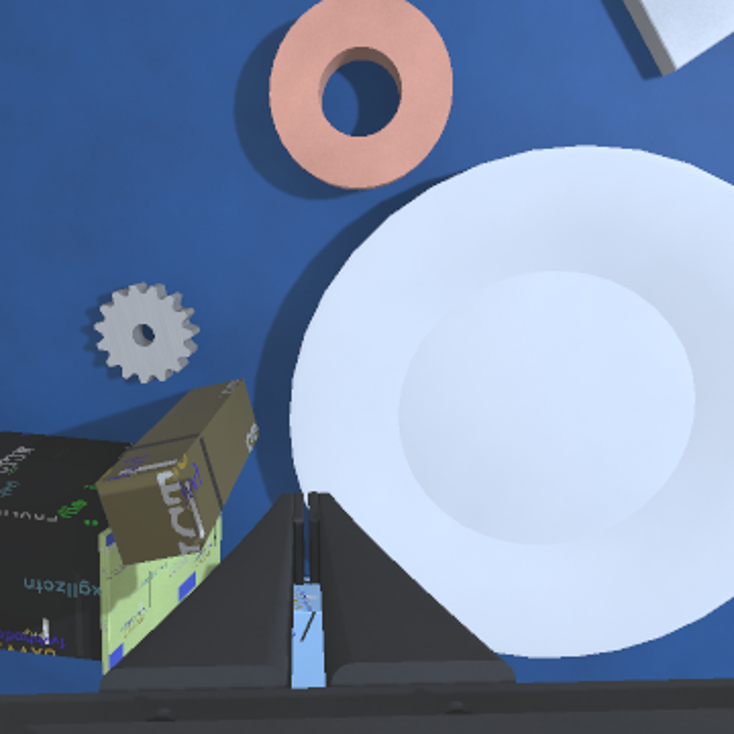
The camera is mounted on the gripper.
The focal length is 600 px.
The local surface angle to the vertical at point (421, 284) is 69 degrees.
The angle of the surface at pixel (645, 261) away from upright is 70 degrees.
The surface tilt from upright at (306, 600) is 0 degrees.
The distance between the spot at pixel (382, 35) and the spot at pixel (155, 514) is 19 centimetres.
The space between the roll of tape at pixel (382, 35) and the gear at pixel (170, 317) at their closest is 8 centimetres.
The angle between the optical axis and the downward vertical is 14 degrees.
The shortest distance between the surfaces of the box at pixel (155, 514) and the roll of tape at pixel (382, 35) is 10 centimetres.
